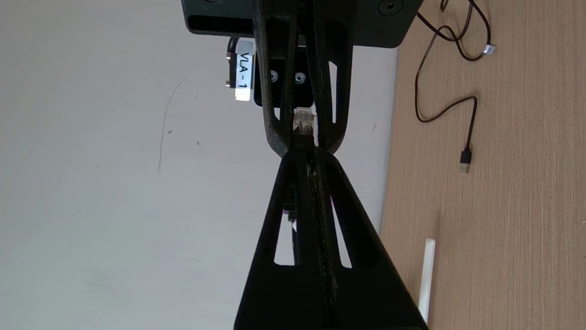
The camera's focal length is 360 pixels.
What's the camera depth reading for the spot at <112, 29>? [centimeters]
57.3
what is distance of the spot at <454, 269> to the camera
[centimeters]
43.4
I need to know which is nearer the camera, the spot at <454, 264> or the spot at <526, 222>.
spot at <526, 222>
